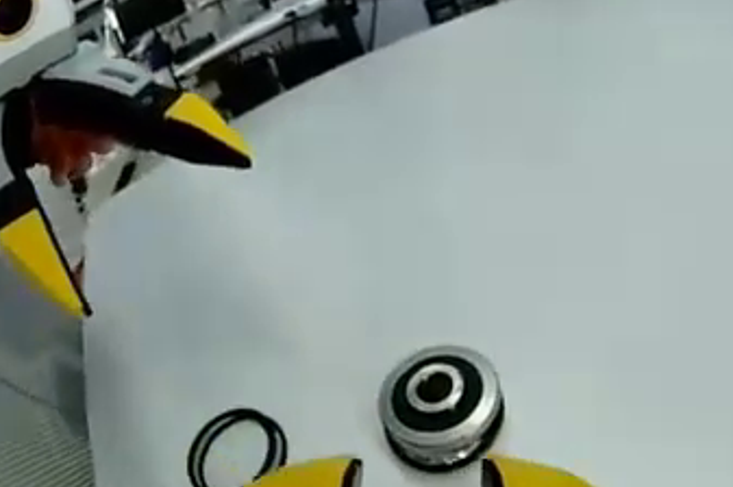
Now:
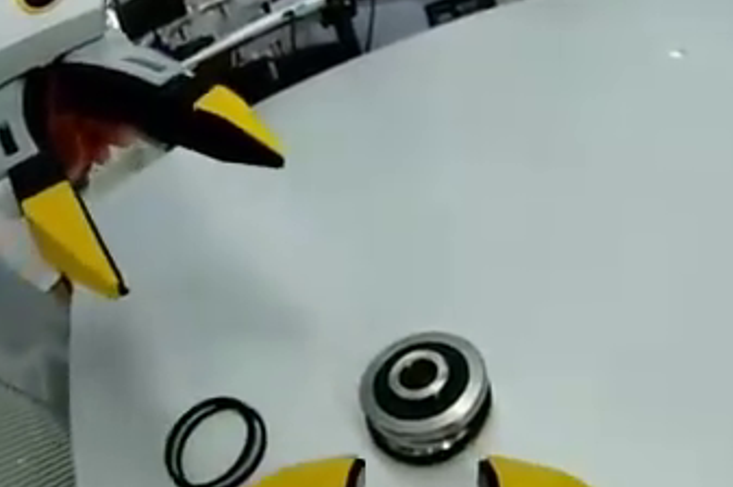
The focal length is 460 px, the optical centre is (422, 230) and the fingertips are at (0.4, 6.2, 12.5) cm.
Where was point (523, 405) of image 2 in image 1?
[533, 414]
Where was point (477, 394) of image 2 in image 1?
[491, 406]
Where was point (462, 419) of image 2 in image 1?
[477, 430]
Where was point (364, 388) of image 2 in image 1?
[382, 400]
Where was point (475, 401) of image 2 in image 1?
[489, 412]
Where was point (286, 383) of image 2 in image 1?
[299, 392]
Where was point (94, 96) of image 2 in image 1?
[74, 108]
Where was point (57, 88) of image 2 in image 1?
[38, 102]
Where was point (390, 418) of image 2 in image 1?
[408, 430]
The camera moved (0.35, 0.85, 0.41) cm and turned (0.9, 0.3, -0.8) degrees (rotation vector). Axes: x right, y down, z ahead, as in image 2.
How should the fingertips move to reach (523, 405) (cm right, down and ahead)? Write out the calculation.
In image 1: (533, 414)
Lens distortion: too large to triangulate
Depth ≈ 14.4 cm
Right of the camera ≈ 3.4 cm
Down from the camera ≈ 5.9 cm
Offset = (right, down, depth) - fingertips = (3.4, 5.9, 14.4) - (0.4, 6.2, 12.5) = (3.0, -0.3, 1.9) cm
Would closing now pinch that exact spot? no
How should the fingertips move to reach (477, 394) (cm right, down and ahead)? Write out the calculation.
In image 1: (491, 406)
Lens distortion: too large to triangulate
Depth ≈ 13.3 cm
Right of the camera ≈ 1.7 cm
Down from the camera ≈ 5.0 cm
Offset = (right, down, depth) - fingertips = (1.7, 5.0, 13.3) - (0.4, 6.2, 12.5) = (1.3, -1.2, 0.8) cm
Would closing now pinch that exact spot? maybe
